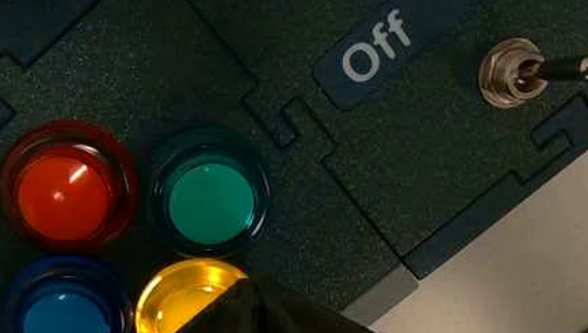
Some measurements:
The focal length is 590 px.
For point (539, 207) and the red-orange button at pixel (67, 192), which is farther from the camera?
point (539, 207)
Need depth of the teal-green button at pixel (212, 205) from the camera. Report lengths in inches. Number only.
5
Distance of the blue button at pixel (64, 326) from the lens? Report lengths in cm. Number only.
14
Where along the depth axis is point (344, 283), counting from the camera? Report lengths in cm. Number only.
16
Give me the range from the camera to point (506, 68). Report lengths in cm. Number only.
15
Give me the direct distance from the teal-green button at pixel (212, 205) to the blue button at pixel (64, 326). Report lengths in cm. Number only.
5
